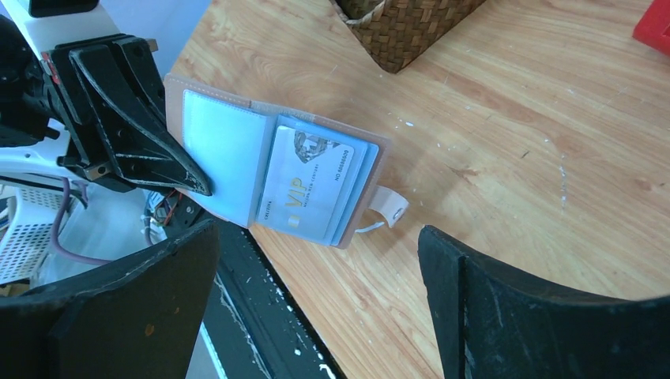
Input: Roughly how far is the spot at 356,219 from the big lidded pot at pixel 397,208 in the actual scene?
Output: I don't see the big lidded pot anywhere in the frame.
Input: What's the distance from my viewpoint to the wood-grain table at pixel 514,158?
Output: 10.4 in
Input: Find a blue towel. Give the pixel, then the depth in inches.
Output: I can't see the blue towel here.
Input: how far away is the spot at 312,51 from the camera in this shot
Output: 17.0 in
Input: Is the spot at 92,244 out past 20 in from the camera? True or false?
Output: True
